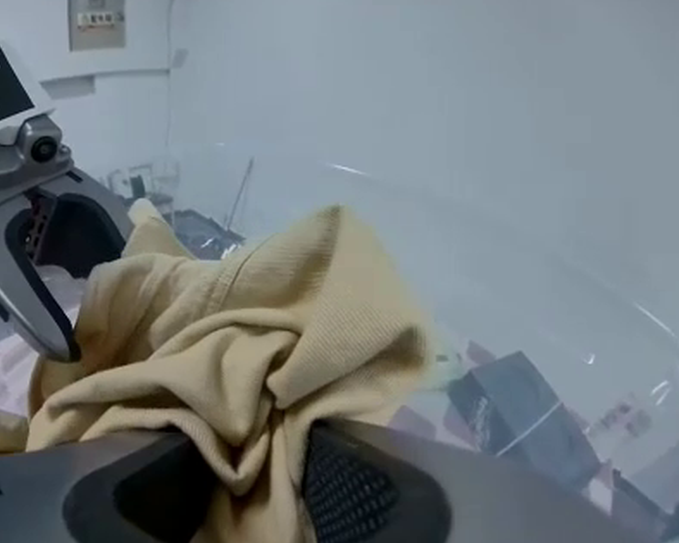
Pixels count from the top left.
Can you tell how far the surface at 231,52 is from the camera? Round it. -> Close to 54 inches.
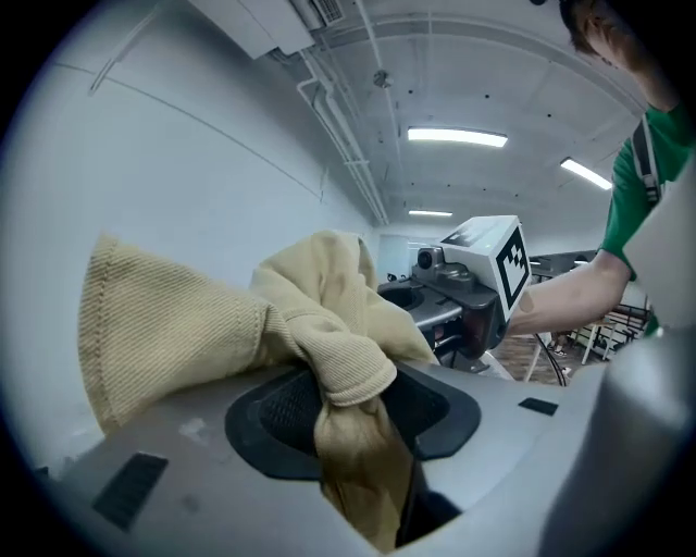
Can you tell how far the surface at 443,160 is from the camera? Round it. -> Close to 112 inches.
